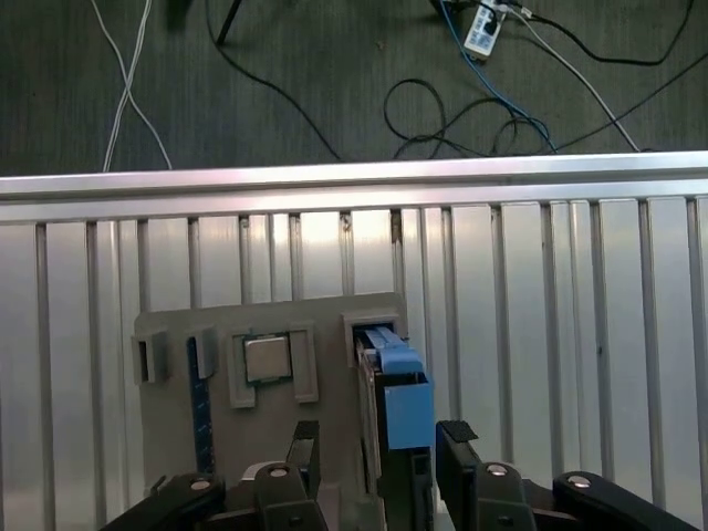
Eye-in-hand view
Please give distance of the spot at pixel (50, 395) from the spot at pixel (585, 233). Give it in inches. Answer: approx. 17.5 in
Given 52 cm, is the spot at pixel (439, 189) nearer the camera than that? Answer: yep
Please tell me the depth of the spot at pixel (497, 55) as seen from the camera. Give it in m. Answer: approx. 1.206 m
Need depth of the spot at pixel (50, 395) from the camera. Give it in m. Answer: approx. 0.342 m
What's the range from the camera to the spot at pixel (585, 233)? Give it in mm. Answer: approx. 350 mm
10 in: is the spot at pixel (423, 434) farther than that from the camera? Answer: nope
